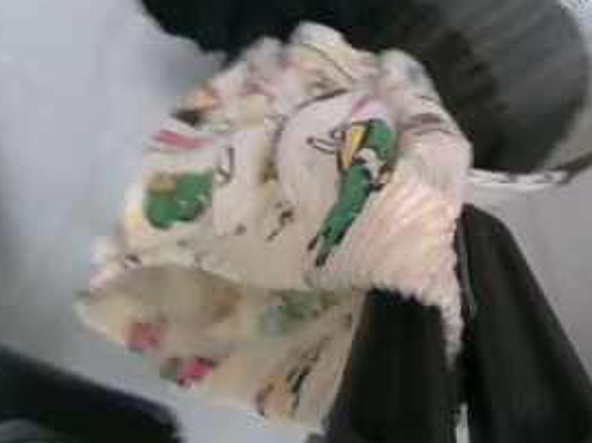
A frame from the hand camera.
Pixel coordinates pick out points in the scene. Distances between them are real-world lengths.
The estimated distance from point (525, 88) to point (202, 413) is 61 cm.
Point (276, 439) and point (108, 439) sit about 59 cm from each other.
The camera is separated from point (276, 439) by 92 cm.
Looking at point (108, 439) and point (121, 112), the camera sits closer to point (108, 439).
Point (525, 88) appears at a camera distance of 94 cm.
